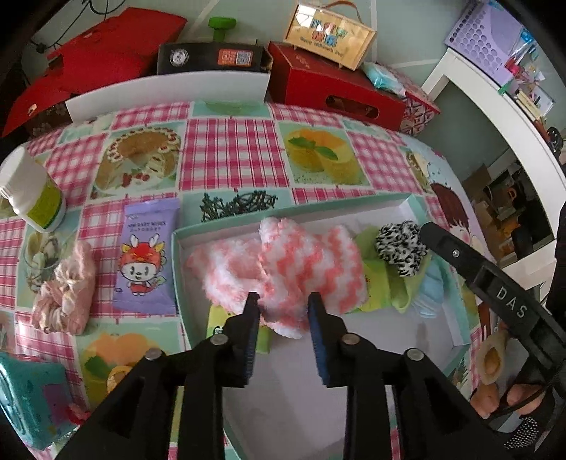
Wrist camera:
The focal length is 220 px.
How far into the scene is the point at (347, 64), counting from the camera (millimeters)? 361 millimeters
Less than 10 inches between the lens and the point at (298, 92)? No
